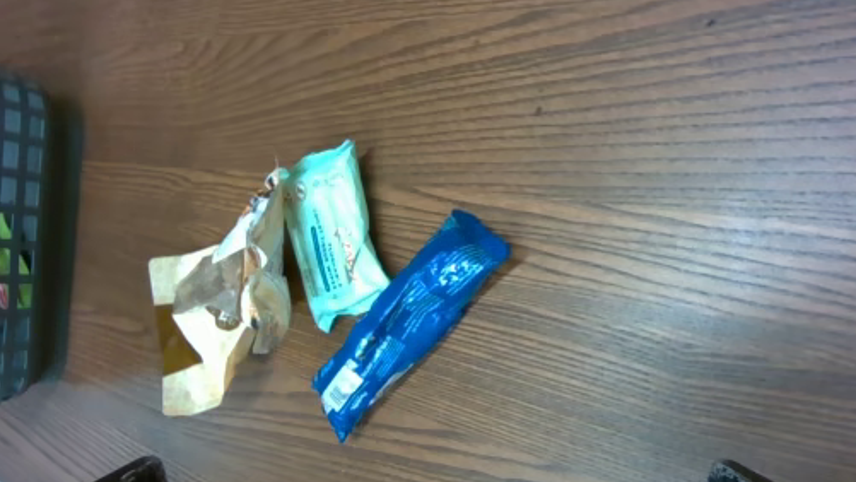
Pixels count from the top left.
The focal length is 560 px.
If I put my fingers on the left side of the brown packet at (x=219, y=286), from the camera's view, are they between the brown packet at (x=219, y=286) and the blue packet at (x=416, y=311)? Answer: No.
After turning the printed photo 360 degrees, which side of the blue packet at (x=416, y=311) is the brown packet at (x=219, y=286) on, left or right? Answer: Left.
